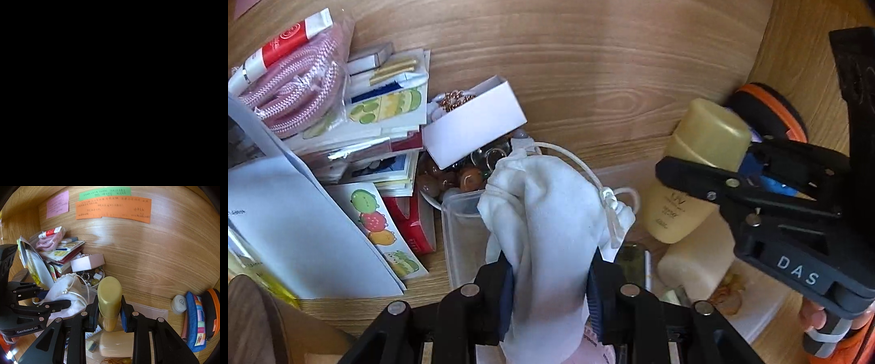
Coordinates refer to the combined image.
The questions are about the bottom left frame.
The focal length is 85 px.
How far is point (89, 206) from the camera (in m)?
0.17
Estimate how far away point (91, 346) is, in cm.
11.7
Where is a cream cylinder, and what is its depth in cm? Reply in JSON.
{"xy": [116, 343], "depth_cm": 10.6}
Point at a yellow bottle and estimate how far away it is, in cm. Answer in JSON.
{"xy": [110, 295], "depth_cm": 8.1}
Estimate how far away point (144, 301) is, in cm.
24.1
